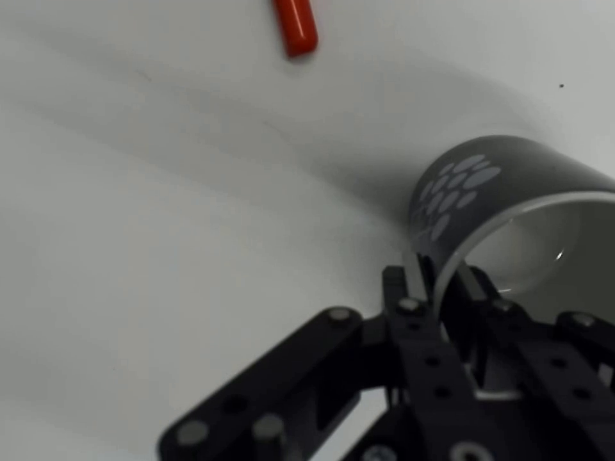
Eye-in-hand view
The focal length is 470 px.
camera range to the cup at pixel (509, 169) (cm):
16.5
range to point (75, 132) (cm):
25.7
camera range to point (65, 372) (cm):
31.5
